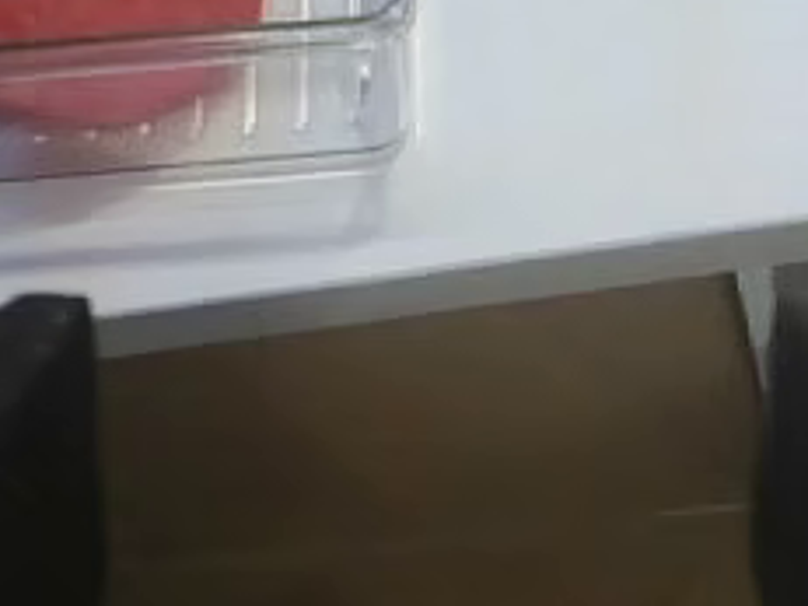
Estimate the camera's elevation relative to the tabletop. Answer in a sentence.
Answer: The camera is at 29.8 cm.
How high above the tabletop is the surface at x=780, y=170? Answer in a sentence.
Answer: It's 0.0 cm up.
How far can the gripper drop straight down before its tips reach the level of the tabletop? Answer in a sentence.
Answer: The drop is 18.3 cm.
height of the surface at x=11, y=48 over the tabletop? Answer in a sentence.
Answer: It's 4.5 cm up.
